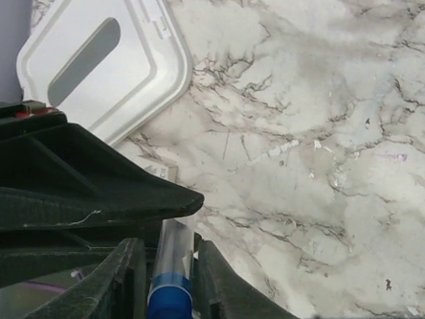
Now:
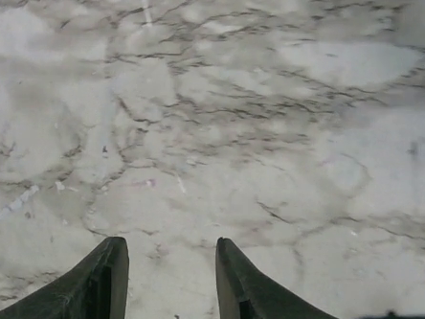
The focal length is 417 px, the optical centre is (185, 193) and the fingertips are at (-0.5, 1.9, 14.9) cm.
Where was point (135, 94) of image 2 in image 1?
[413, 77]
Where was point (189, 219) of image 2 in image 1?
out of view
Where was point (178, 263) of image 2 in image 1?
[405, 234]
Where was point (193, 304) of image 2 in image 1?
[409, 274]
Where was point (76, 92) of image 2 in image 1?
[357, 69]
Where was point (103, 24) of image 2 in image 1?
[402, 14]
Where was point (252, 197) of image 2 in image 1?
out of view
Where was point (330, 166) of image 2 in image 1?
out of view
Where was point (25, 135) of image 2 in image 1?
[300, 98]
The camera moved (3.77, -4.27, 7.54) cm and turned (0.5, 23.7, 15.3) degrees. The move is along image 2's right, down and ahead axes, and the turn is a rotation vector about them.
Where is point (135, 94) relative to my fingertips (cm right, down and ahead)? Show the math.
Match in image 1: (413, 77)
Lens distortion: small
With the camera's turn undone = (413, 77) rotated by (-0.5, -23.7, -15.3) degrees = (190, 65)
Parallax in x = 190 − 135 = 55 px
Pixels from centre = 190 − 185 = 5 px
Depth = (focal length × move right − pixels from centre × move ahead) ÷ parallax = (417 × 3.77 − 5 × 7.54) ÷ 55 = (1572.09 − 37.7) ÷ 55 = 1534.39 ÷ 55 = 27.9 cm
Right of the camera = (x − centre x) × depth ÷ focal length = (135 − 185) × 27.9 ÷ 417 = -3.3 cm
Down from the camera = (y − centre y) × depth ÷ focal length = (94 − 193) × 27.9 ÷ 417 = -6.6 cm
From the fingertips = (right, down, depth) − fingertips = (-3.3, -6.6, 27.9) − (-0.5, 1.9, 14.9) = (-2.8, -8.5, 13.0) cm
Would the fingertips close on that exact spot? no
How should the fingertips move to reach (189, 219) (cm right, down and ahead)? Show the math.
Match in image 1: out of view, so can't triangulate
Estimated depth ≈ 28.6 cm
Right of the camera = (x − centre x) × depth ÷ focal length = (189 − 185) × 28.6 ÷ 417 = 0.3 cm
Down from the camera = (y − centre y) × depth ÷ focal length = (219 − 193) × 28.6 ÷ 417 = 1.8 cm
From the fingertips = (right, down, depth) − fingertips = (0.3, 1.8, 28.6) − (-0.5, 1.9, 14.9) = (0.8, -0.1, 13.7) cm
Would the fingertips close on that exact spot? no
